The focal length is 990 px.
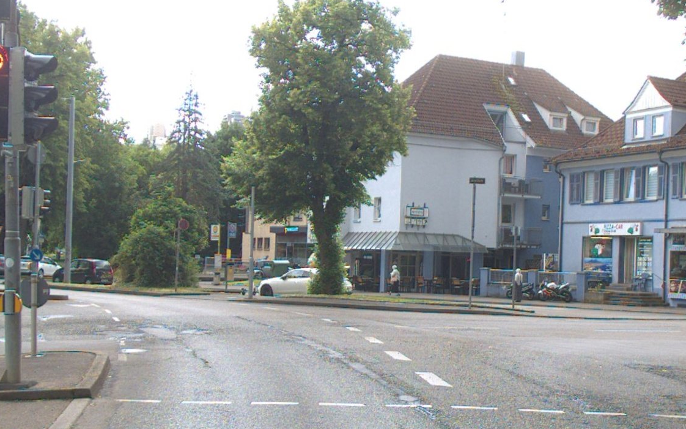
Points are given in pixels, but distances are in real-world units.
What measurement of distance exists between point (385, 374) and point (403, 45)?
75.9 feet

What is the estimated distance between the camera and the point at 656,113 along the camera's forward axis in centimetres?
4852

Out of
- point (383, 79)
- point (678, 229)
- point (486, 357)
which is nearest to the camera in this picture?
point (486, 357)

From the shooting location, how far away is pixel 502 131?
206 ft

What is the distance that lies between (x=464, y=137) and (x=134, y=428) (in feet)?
165

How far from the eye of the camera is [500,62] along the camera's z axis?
65811mm

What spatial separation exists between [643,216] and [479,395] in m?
39.8

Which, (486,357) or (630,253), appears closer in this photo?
(486,357)

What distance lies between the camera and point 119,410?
968 centimetres

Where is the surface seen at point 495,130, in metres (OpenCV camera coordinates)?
(9.21, -4.85, 59.50)

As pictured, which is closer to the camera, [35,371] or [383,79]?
[35,371]

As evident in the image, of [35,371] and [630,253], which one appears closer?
[35,371]

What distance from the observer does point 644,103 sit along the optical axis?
49379 mm

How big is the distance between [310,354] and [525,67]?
5433cm

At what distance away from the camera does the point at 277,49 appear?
3664cm

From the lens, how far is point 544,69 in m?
67.3

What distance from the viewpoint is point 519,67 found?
66.6 m

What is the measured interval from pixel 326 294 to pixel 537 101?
29.6m

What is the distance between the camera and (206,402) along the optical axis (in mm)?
10285

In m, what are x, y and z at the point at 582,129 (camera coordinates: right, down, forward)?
(15.41, -5.22, 63.09)

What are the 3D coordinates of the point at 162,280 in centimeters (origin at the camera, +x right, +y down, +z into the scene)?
(-792, 277, 4372)

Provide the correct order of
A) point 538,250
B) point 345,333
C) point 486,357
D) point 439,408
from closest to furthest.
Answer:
point 439,408, point 486,357, point 345,333, point 538,250

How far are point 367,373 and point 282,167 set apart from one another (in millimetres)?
27736
